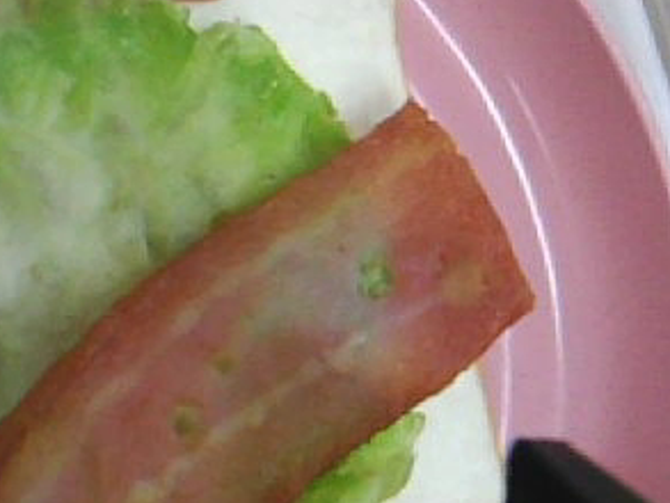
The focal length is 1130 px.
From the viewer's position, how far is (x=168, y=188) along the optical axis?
174mm

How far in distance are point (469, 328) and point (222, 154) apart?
0.051 meters

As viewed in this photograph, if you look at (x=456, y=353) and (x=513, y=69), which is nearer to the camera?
(x=456, y=353)

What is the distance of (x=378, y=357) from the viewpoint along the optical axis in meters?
0.185

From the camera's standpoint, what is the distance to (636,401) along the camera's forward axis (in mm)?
238

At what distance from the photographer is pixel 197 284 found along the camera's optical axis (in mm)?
169

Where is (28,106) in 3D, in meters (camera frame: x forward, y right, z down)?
(0.164, -0.046, -0.022)

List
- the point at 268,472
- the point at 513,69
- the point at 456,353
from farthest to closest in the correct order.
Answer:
the point at 513,69, the point at 456,353, the point at 268,472

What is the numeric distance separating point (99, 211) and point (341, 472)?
0.059 meters

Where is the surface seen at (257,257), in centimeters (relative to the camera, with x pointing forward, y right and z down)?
(17.5, -1.2, 0.1)

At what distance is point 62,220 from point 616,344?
12.4cm

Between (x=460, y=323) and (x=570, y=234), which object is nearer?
(x=460, y=323)

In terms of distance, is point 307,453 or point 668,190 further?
point 668,190

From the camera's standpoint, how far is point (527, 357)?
240mm

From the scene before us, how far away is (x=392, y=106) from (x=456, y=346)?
0.044 m

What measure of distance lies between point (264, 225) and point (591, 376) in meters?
0.094

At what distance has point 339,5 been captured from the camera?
0.202m

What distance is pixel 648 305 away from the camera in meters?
0.237

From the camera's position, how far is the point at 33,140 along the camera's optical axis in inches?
6.47

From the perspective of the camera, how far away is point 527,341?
0.788 feet

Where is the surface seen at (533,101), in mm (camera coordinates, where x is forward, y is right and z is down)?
(232, 39, -30)

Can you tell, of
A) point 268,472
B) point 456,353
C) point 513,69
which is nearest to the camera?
point 268,472
